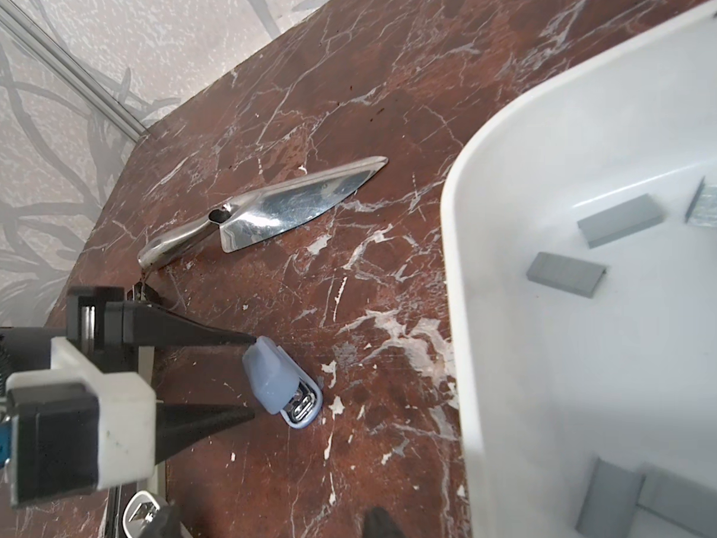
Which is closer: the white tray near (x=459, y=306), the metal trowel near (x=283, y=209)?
the white tray
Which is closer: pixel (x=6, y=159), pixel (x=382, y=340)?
pixel (x=382, y=340)
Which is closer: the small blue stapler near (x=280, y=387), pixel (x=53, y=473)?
pixel (x=53, y=473)
